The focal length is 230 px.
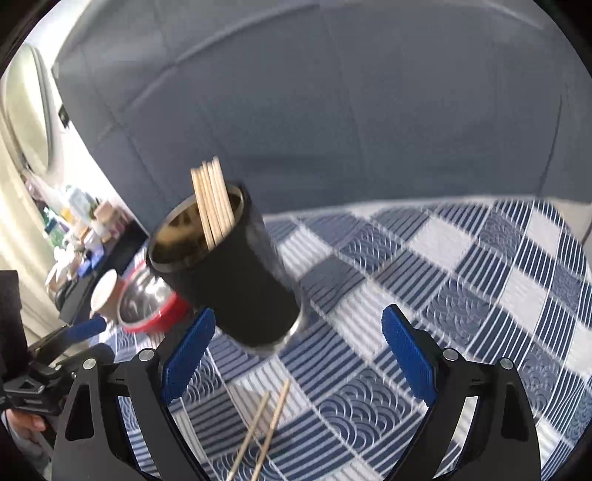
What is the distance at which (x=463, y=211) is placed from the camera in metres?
0.279

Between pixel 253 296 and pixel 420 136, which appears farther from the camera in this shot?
pixel 420 136

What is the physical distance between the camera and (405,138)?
0.828 ft

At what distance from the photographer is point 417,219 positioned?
0.305m

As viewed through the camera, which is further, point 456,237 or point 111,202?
point 111,202

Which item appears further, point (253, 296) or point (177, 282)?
point (253, 296)

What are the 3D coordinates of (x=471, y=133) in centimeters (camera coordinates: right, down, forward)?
(24.0, -15.5, 21.1)

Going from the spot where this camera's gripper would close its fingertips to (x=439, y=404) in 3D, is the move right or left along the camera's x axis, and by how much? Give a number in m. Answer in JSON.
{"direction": "right", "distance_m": 0.040}

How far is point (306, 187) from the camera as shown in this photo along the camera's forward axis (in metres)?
0.353

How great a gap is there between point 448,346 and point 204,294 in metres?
0.241

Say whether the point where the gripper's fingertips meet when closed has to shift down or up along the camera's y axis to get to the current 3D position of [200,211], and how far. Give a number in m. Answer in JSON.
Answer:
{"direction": "up", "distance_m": 0.072}

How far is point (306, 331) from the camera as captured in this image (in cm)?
25.2

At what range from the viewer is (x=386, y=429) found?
5.90 inches

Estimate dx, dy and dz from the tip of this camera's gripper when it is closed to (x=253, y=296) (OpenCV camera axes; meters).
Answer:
(-0.037, 0.005, 0.057)

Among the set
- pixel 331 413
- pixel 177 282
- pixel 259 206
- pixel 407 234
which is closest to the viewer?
pixel 177 282

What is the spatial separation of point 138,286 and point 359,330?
0.384 metres

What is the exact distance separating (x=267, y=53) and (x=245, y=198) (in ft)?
0.643

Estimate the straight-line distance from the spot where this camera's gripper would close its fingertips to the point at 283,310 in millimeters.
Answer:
100

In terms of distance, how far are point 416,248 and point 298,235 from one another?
0.182m

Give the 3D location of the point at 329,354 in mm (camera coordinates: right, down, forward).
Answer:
(37, 116, 224)

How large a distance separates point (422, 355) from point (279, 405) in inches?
7.58

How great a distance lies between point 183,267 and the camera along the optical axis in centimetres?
14.2

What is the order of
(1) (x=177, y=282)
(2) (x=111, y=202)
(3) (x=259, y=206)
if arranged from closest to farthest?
(1) (x=177, y=282) < (3) (x=259, y=206) < (2) (x=111, y=202)

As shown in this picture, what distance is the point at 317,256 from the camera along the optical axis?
0.325 m

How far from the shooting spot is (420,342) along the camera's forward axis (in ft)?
0.244

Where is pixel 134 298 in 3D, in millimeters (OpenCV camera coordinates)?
(-295, 94, 334)

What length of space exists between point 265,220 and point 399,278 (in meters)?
0.259
